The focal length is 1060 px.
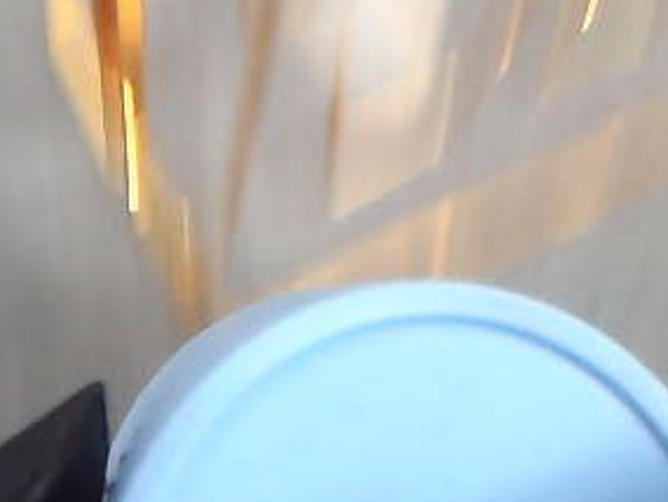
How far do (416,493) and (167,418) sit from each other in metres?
0.022

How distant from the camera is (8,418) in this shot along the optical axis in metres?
0.282

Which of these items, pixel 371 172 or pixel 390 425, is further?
pixel 371 172

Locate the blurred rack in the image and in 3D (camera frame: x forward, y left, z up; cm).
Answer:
(434,19), at (33.3, -3.2, 7.4)

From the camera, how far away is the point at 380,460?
93mm

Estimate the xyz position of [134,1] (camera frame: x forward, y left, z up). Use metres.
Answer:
(0.323, 0.061, 0.076)

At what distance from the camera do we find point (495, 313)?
9.6cm

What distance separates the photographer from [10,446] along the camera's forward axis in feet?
0.366

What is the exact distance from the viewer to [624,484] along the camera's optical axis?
3.78 inches

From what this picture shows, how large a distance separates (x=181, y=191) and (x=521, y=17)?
0.406 ft

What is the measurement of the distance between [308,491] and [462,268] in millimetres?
223

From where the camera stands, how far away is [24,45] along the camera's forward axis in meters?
0.314

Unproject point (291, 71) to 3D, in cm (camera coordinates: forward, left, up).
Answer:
(32.2, 1.3, 5.5)

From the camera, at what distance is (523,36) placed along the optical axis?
0.336 meters

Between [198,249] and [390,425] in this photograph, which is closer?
[390,425]

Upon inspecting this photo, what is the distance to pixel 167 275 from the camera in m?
0.299

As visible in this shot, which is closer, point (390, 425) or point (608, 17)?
point (390, 425)

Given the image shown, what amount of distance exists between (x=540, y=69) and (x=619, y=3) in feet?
0.130
